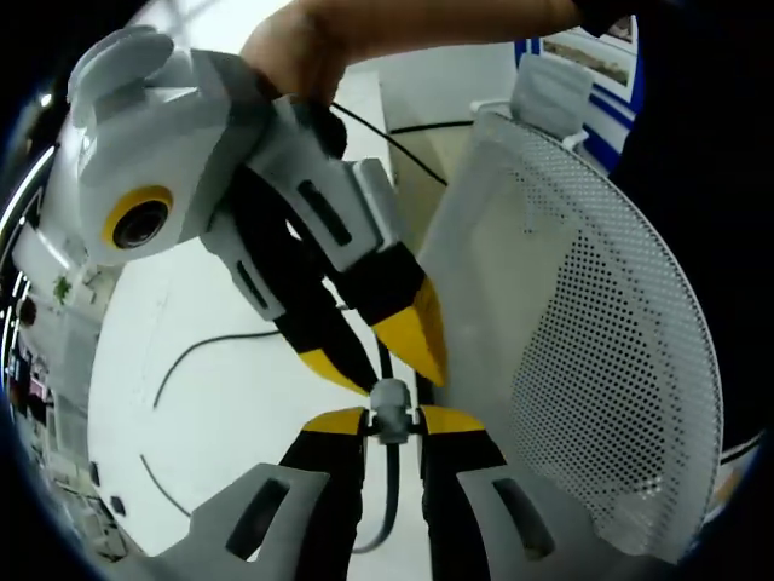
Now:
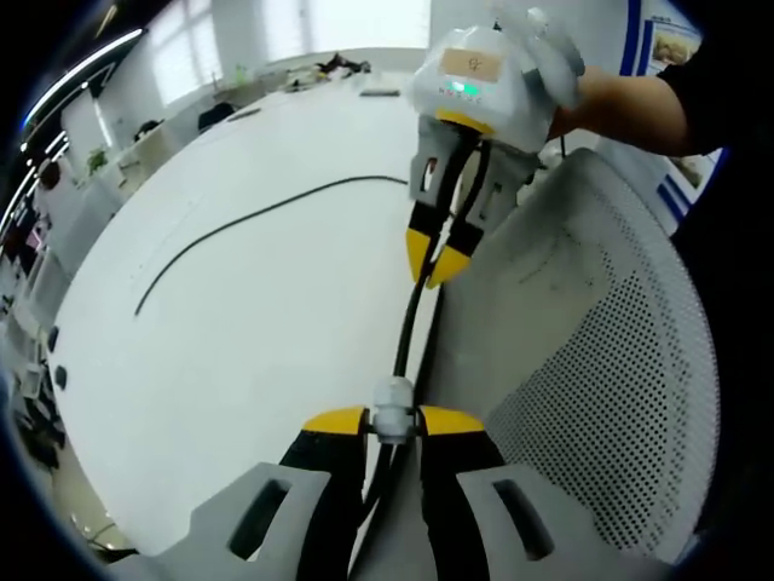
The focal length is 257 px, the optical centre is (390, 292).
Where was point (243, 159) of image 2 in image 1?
[190, 240]
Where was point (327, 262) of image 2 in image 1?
hidden
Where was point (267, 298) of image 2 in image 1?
[260, 368]
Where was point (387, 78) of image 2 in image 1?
hidden
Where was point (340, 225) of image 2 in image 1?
hidden
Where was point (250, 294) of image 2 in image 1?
[245, 370]
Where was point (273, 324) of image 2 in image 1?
[275, 390]
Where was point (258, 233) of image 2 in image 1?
[228, 309]
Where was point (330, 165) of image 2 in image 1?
hidden
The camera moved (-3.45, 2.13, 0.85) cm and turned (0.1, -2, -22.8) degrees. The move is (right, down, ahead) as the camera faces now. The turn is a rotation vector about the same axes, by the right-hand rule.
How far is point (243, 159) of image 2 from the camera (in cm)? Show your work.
Match in image 1: (190, 240)
Lens distortion: too large to triangulate
Depth by eye ≈ 54.4 cm
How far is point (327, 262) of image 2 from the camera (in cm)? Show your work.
Match in image 1: hidden, so can't triangulate
Depth by eye ≈ 33.9 cm
